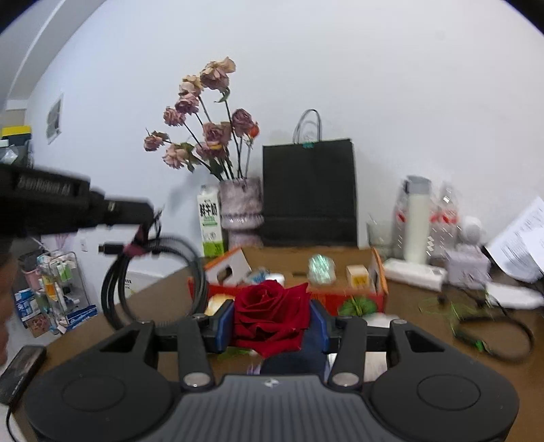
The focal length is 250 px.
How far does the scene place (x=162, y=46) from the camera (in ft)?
2.558

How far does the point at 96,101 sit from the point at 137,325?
158.0 cm

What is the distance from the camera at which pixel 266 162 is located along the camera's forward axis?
66.8cm

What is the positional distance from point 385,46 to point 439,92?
21.1cm

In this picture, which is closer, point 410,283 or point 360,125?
point 410,283

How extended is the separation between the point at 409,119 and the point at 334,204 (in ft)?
1.135

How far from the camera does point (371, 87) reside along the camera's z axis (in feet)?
1.935

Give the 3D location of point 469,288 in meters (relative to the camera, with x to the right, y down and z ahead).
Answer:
(0.424, 0.094, 0.422)

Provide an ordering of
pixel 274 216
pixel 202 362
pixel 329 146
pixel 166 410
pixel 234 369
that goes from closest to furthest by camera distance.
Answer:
pixel 166 410 → pixel 202 362 → pixel 234 369 → pixel 329 146 → pixel 274 216

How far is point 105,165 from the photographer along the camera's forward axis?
107.2 centimetres

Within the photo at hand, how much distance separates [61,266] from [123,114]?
3.506ft

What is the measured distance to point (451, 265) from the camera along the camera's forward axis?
17.81 inches

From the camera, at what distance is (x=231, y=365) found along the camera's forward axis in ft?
1.018

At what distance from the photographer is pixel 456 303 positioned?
383mm

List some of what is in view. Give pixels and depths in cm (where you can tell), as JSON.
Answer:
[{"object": "brown table", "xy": [424, 326]}, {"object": "black paper bag", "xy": [309, 193], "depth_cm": 64.5}, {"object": "small yellow cube", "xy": [357, 277], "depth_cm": 50.5}, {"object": "shiny greenish packet", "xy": [321, 268], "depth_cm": 51.4}, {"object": "milk carton", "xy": [210, 225], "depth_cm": 79.2}, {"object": "coiled black cable", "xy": [153, 272]}]

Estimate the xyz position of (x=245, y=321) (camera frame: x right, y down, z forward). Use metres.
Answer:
(-0.014, 0.037, 0.119)

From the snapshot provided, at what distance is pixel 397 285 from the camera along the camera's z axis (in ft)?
1.638
